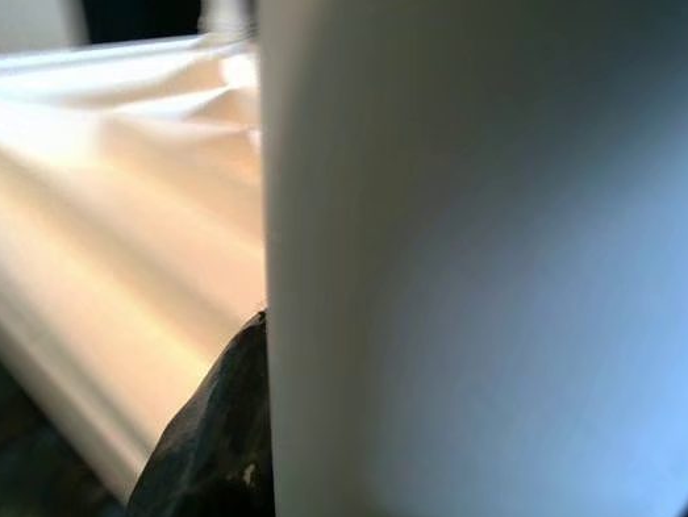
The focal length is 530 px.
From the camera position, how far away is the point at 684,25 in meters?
0.042

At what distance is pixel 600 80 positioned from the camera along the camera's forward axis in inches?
1.70

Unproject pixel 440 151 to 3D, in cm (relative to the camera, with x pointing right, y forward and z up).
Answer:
(0.9, 4.8, 1.0)

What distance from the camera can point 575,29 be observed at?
42mm

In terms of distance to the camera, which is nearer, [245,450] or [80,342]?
[245,450]

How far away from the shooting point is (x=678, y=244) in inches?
1.89

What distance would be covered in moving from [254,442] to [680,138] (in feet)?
0.175

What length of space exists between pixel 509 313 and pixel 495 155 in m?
0.015

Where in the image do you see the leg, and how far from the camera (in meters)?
[512, 244], 0.049 meters

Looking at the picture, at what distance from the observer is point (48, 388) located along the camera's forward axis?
196 mm

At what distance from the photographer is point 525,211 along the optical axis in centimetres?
4.8

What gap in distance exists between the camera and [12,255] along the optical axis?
0.816 feet

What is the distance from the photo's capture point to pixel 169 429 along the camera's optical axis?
2.68 inches

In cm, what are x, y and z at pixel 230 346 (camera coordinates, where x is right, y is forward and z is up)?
(-1.7, 7.9, -1.3)

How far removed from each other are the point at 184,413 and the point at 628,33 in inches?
2.49
